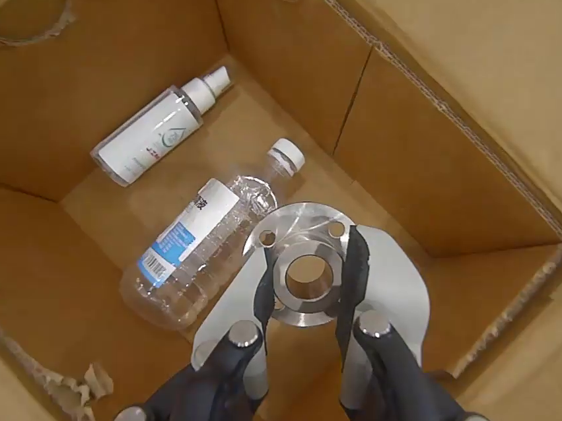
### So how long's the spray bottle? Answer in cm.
13.9cm

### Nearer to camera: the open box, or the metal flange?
The metal flange

